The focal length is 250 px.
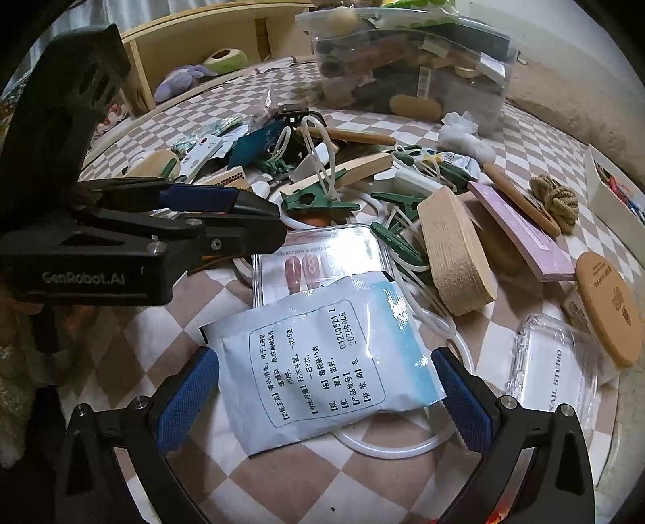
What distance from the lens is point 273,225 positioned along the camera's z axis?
0.382 feet

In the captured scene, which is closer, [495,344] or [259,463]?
[259,463]

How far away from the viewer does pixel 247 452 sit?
0.09 metres

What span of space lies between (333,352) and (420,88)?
0.42 metres

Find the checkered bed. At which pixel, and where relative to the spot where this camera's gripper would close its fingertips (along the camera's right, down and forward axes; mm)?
(282, 484), offset (-20, 56, -47)

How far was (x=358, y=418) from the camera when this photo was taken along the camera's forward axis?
9.2 centimetres

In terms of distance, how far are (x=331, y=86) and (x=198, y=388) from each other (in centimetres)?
48.1

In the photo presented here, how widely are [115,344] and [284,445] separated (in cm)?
13.3

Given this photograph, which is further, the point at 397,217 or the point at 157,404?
the point at 397,217

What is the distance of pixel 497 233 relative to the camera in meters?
0.14

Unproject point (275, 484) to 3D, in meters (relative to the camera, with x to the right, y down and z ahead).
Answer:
(-0.022, 0.094, 0.082)

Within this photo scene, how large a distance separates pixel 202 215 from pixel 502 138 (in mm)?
459

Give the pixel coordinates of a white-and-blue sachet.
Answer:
(323, 363)

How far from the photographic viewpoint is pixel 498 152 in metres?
0.26

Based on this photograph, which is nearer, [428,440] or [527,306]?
[428,440]

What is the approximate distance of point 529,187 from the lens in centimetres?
20.4

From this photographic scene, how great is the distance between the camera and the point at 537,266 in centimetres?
10.1

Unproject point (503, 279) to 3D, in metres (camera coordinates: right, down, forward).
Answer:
(0.123, 0.002, 0.139)

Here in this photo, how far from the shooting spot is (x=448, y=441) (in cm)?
8.8
